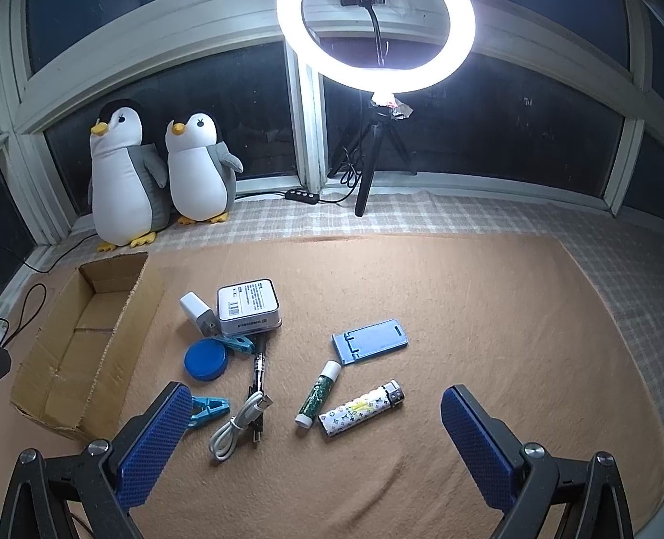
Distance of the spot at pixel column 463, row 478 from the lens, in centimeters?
19.4 centimeters
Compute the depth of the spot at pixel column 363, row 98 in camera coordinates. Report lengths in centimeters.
44.4 centimeters
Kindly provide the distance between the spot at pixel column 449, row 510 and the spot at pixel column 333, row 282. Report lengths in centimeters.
29.9 centimeters
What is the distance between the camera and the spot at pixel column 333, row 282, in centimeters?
38.6 centimeters
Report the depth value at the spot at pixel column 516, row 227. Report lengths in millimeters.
493 millimeters
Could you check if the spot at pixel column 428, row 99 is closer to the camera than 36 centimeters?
no
